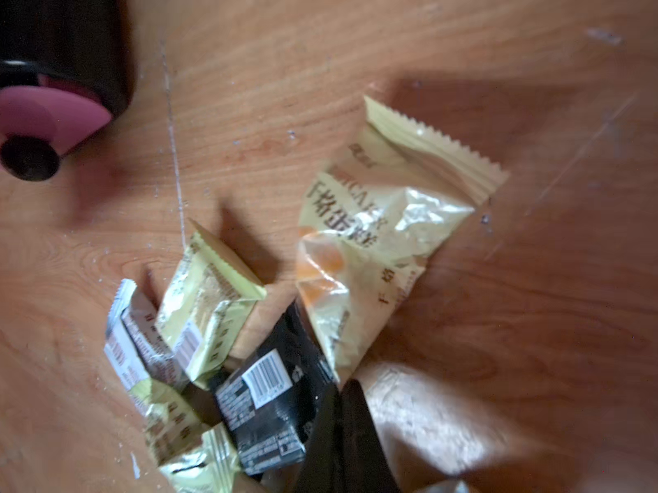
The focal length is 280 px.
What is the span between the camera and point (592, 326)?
0.08 metres

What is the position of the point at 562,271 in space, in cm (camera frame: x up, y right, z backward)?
(-0.7, 6.9, -7.8)

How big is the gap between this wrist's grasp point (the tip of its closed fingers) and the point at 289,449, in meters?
0.04

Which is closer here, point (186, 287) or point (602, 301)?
point (602, 301)

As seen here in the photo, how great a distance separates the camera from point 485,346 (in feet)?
0.30

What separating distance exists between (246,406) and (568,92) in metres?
0.16

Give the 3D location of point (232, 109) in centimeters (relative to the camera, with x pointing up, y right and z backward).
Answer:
(6.8, -5.1, -14.8)

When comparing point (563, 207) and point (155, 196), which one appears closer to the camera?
point (563, 207)

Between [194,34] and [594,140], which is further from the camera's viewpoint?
[194,34]

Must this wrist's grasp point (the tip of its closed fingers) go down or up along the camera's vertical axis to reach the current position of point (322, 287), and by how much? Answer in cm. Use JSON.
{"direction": "up", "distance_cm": 3.6}

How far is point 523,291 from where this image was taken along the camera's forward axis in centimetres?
8.4

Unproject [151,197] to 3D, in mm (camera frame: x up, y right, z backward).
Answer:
(32, -121, -195)

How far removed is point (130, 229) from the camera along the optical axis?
0.21m

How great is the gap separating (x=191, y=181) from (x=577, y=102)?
0.18m

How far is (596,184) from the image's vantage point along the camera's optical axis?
73 millimetres

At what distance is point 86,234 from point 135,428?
15.8 centimetres

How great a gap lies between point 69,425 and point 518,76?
44.8 centimetres

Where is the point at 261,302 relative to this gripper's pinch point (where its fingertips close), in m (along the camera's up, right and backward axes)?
(0.022, -0.040, -0.050)

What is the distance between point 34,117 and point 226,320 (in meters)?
0.19

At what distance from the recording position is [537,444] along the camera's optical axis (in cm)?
8.4

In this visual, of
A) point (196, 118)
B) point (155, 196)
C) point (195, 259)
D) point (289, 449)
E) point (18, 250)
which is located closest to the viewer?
point (289, 449)

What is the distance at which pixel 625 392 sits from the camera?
0.239ft

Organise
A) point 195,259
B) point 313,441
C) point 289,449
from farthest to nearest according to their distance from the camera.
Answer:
point 195,259 → point 289,449 → point 313,441

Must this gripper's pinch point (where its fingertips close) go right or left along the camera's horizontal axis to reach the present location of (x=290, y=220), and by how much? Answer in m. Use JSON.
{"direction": "left", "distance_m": 0.023}

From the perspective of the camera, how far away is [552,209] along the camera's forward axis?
78mm

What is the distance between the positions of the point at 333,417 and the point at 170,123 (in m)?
0.18

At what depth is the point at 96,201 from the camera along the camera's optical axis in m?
0.24
